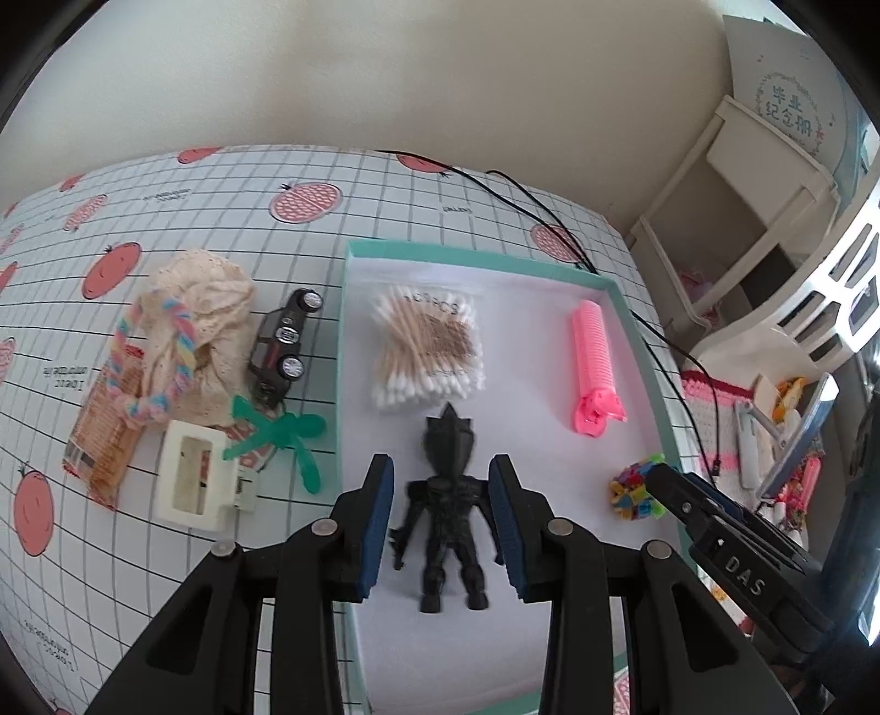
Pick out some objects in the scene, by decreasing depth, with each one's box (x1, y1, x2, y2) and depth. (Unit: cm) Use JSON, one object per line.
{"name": "pink plastic comb", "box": [573, 300, 626, 437], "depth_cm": 19.9}
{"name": "colorful toy ball", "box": [610, 454, 666, 520], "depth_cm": 17.8}
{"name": "cotton swab pack", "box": [373, 285, 485, 408], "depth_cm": 17.7}
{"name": "green plastic propeller", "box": [222, 395, 327, 494], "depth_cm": 16.0}
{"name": "beige lace scrunchie", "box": [141, 249, 256, 426], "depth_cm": 15.5}
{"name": "black toy car", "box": [249, 288, 323, 409], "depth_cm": 15.4}
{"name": "black toy figure", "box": [389, 403, 503, 613], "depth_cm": 15.2}
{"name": "white plastic part", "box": [155, 420, 256, 531], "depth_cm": 14.0}
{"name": "white tray", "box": [338, 240, 679, 715], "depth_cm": 13.5}

